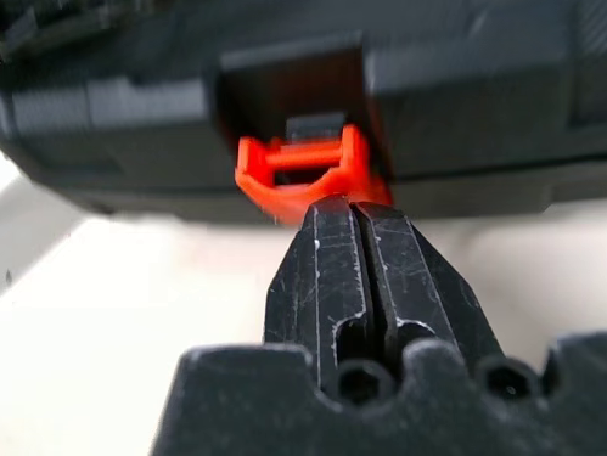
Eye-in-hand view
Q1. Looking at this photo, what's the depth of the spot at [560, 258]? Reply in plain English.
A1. Approximately 12.3 cm.

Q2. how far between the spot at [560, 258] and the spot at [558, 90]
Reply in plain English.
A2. Around 5.1 cm, point to point.

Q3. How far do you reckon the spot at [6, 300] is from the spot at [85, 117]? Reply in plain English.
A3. About 11.0 cm.

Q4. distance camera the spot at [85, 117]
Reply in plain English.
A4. 12.3 cm from the camera.

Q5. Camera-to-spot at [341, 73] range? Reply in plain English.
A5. Somewhere near 10.2 cm.

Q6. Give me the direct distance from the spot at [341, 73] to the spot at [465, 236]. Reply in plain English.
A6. ~6.2 cm

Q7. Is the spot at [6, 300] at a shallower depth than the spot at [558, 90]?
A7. No

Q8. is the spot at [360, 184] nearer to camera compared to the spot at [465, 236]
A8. Yes

